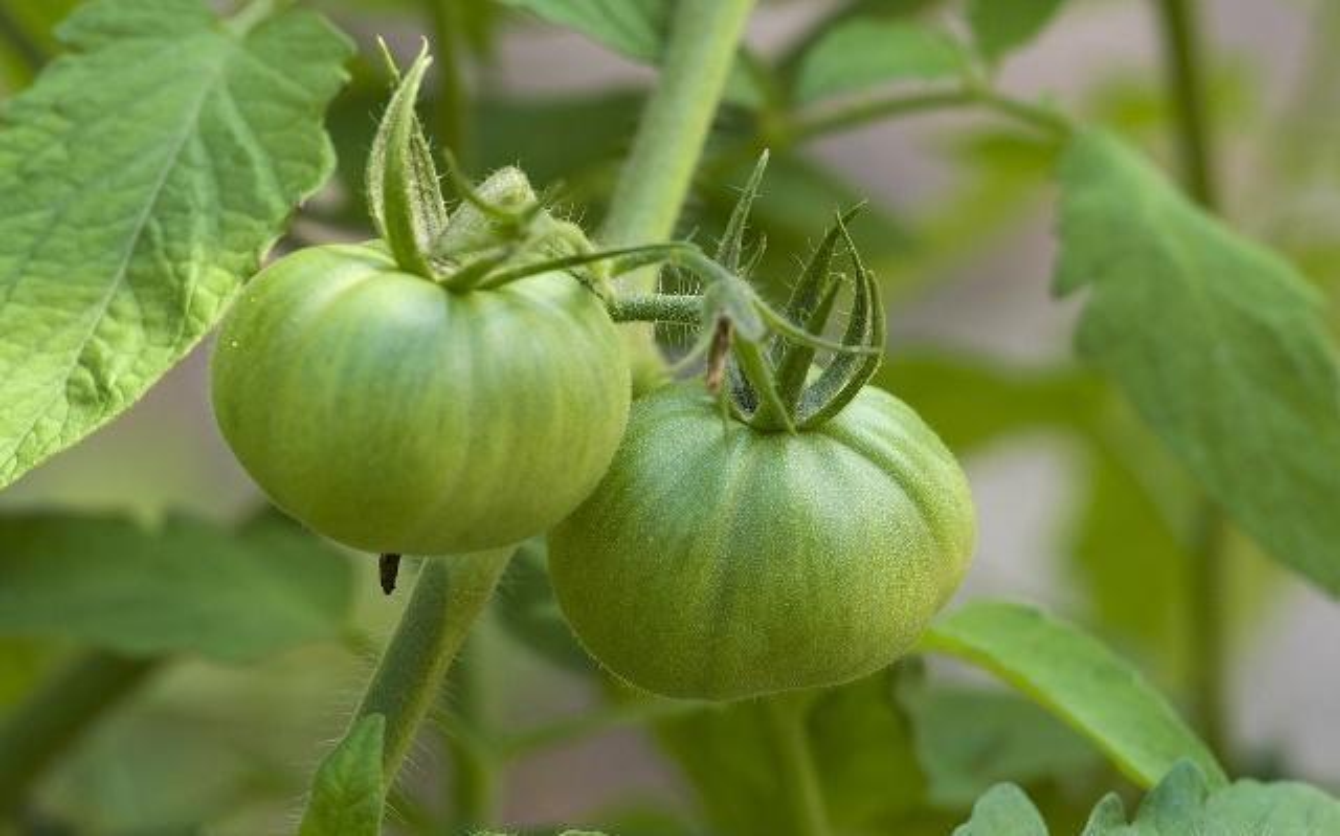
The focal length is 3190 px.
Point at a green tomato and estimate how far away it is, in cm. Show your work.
Position in the image: (763, 547)
Opposite edges: (553, 585), (972, 510)
Size in the image = √((972 − 553)² + (585 − 510)²) = 426 px
Physical size ≈ 6.0 cm
Depth = focal length × physical size / size in the image = 3190 × 6.0 / 426 = 44.9 cm
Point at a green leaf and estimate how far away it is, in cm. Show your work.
Position in the image: (1075, 686)
Opposite edges: (953, 612), (1223, 778)
Size in the image = √((1223 − 953)² + (778 − 612)²) = 317 px
Physical size ≈ 5.5 cm
Depth = focal length × physical size / size in the image = 3190 × 5.5 / 317 = 55.3 cm
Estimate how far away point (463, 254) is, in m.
0.433
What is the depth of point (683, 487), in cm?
44.9
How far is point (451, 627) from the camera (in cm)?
46.0
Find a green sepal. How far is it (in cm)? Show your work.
Position in the image: (407, 177)
Opposite edges: (384, 45), (411, 271)
Size in the image = √((411 − 384)² + (271 − 45)²) = 228 px
Physical size ≈ 3.1 cm
Depth = focal length × physical size / size in the image = 3190 × 3.1 / 228 = 43.4 cm
